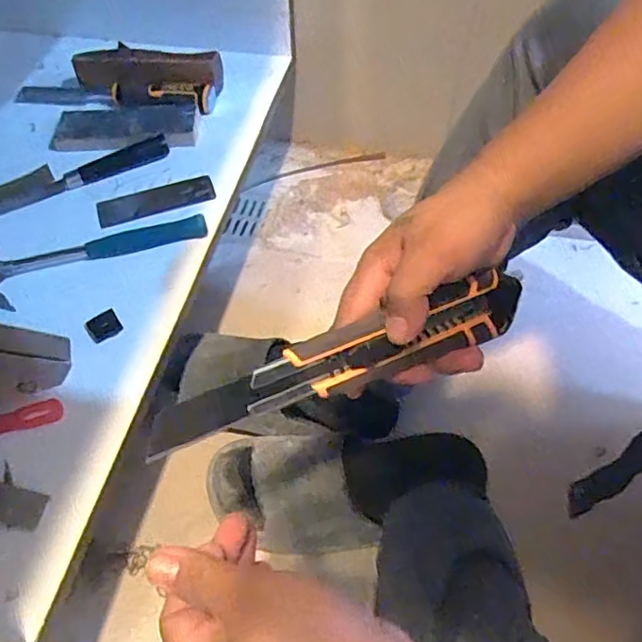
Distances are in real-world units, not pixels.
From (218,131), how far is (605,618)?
2.225 feet

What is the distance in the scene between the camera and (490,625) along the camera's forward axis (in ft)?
1.309

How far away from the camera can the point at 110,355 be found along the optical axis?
1.776 feet

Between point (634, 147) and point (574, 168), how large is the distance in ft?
0.123

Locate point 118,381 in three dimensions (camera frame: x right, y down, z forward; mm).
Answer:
(-190, 56, 523)

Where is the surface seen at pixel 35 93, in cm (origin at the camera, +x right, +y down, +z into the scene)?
(-39.9, -31.8, 77.4)

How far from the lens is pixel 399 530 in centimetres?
47.8

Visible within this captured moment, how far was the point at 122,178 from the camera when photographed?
2.222 feet

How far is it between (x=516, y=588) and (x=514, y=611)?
0.86 inches

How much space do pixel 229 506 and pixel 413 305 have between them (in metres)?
0.358

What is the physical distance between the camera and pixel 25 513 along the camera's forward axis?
45.4 centimetres

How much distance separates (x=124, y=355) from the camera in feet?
1.776

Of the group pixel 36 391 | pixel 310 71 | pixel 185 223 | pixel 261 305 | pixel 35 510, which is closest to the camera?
pixel 35 510

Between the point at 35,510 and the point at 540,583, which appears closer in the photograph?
the point at 35,510

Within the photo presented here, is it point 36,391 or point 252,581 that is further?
point 36,391

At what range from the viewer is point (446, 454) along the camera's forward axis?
559 millimetres

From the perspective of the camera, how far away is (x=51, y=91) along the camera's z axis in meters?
0.777

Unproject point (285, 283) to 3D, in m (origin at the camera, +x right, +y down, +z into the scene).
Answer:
(-0.051, -0.052, 0.789)

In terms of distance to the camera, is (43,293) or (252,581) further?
(43,293)

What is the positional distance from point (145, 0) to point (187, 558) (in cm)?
116.0

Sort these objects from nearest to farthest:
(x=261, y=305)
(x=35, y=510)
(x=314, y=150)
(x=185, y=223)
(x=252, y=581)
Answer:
(x=252, y=581), (x=35, y=510), (x=185, y=223), (x=261, y=305), (x=314, y=150)

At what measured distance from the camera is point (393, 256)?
347mm

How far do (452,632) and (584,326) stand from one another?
0.491 metres
